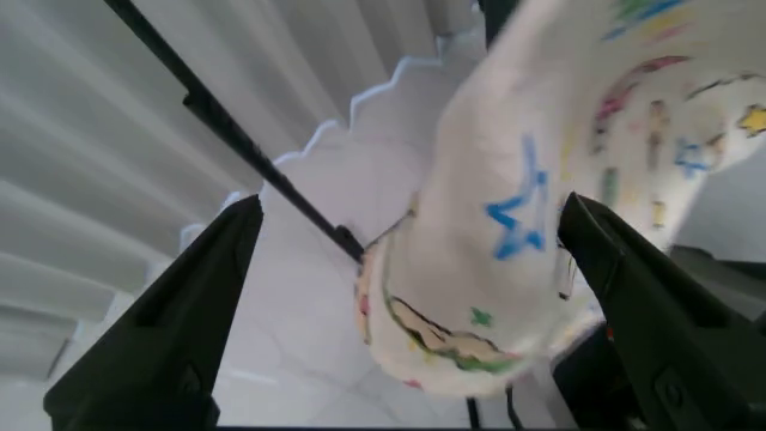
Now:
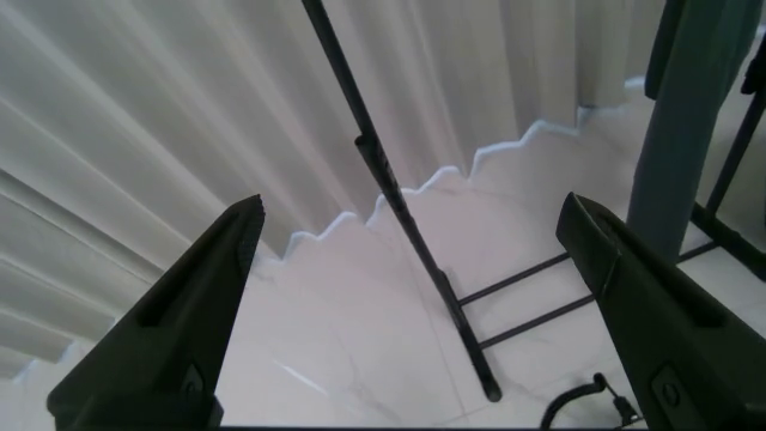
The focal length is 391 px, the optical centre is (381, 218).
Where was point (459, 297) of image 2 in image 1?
[364, 246]
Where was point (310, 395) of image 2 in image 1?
[241, 386]
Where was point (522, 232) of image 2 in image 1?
[410, 169]
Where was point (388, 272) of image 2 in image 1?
[291, 242]
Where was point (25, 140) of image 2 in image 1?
out of view
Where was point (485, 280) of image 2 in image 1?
[385, 224]
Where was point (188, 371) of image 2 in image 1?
on the gripper
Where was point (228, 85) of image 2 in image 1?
[37, 77]
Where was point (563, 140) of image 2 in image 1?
[429, 73]
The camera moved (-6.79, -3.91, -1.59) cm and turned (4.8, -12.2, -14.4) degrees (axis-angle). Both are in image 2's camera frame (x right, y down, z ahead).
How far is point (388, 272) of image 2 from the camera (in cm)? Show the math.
Match in image 1: (291, 242)
Lens distortion: small
With the camera's turn undone = (291, 242) rotated by (-4.8, 12.2, 14.4) degrees = (368, 261)
Shift in x = 368 − 388 = -20 px
Pixels from centre = 368 − 381 = -13 px
Depth = (focal length × move right − pixels from centre × move ahead) ÷ shift = (391 × (-6.79) − (-13) × (-1.59)) ÷ (-20) = (-2654.89 − 20.67) ÷ (-20) = -2675.56 ÷ (-20) = 133.8 cm
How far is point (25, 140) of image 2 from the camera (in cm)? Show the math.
Match in image 1: out of view, so can't triangulate
Depth ≈ 98.4 cm
